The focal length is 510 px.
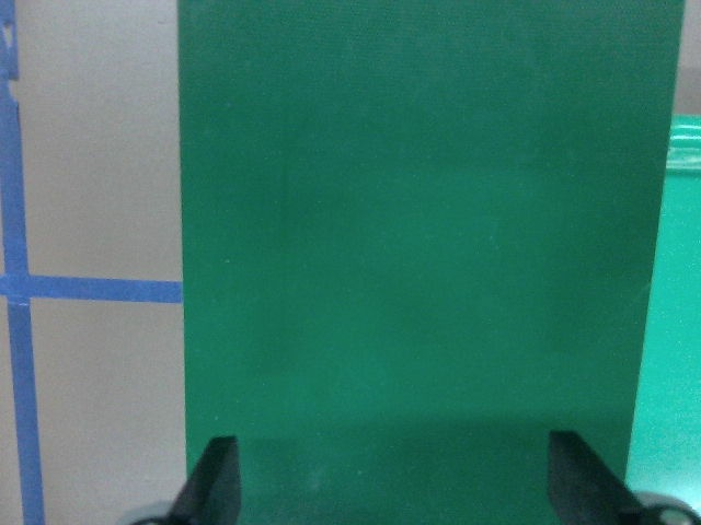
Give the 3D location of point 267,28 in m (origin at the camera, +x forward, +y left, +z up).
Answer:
(0.150, 0.025, 0.069)

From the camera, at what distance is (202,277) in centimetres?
15.9

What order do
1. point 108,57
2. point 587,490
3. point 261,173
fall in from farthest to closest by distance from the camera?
1. point 108,57
2. point 261,173
3. point 587,490

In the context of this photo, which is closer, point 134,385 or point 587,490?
point 587,490

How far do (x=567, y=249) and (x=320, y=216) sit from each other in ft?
0.26

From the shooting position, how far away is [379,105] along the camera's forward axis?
15.4cm

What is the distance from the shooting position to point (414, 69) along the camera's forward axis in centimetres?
15.3

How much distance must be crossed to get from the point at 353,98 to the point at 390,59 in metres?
0.02

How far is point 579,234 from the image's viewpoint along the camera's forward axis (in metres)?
0.16

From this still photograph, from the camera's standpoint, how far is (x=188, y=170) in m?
0.15

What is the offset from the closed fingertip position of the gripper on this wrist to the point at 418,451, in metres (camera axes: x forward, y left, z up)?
(0.012, -0.011, -0.006)

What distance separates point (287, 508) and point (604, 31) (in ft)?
0.60

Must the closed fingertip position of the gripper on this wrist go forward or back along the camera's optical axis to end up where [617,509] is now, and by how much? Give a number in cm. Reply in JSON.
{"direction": "back", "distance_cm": 5.1}

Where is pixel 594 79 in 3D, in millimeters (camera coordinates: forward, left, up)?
(155, -74, 56)

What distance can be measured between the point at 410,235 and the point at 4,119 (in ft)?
0.60

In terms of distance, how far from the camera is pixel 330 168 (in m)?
0.16

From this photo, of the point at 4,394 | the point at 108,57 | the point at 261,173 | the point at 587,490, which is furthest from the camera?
the point at 4,394

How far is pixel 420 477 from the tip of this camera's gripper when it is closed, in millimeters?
24

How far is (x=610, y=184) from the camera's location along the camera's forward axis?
160 millimetres

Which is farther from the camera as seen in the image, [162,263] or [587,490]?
[162,263]

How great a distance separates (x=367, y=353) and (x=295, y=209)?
0.05 m

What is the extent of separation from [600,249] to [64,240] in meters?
0.22

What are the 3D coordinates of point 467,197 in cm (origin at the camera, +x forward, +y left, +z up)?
(16.0, -3.6, 2.0)

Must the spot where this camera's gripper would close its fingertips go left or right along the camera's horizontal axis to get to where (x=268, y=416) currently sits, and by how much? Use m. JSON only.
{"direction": "left", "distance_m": 0.039}

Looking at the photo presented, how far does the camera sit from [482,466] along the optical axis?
0.17 meters

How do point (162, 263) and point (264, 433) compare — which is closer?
point (264, 433)

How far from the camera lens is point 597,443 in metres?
0.17
